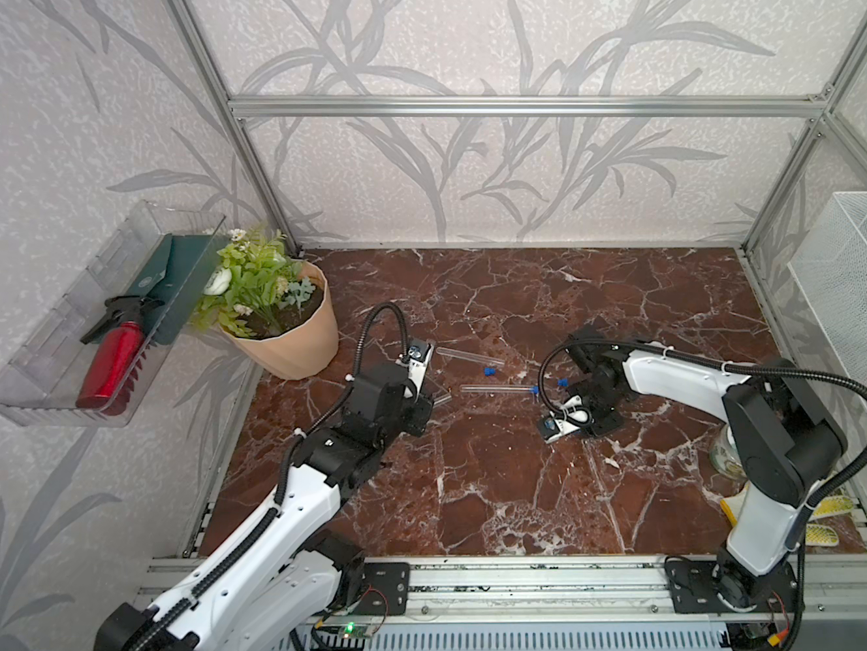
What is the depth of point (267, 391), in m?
0.978
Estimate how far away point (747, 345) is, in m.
1.048
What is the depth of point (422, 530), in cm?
80.9
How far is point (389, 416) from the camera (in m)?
0.628
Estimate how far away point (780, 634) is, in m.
0.710
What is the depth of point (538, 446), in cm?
89.9
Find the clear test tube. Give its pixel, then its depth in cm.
(477, 389), 97.2 cm
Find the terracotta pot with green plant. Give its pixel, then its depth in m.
(278, 312), 0.953 m
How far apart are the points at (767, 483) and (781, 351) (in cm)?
64.7
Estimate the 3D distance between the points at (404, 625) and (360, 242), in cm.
85.7
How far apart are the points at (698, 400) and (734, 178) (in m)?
0.743
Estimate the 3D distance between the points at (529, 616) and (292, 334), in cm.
59.8
